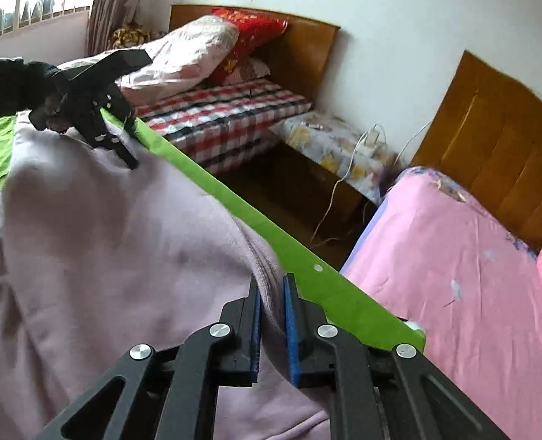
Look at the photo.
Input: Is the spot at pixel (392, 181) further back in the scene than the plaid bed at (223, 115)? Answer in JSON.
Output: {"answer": true}
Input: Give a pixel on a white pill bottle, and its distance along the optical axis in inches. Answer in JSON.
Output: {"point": null, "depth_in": null}
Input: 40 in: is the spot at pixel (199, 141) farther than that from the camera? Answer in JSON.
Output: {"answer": false}
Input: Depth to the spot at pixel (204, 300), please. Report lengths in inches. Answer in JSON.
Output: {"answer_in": 7.3}
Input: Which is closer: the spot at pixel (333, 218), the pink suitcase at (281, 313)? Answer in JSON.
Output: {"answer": null}
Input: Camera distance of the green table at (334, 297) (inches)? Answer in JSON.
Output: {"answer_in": 10.2}
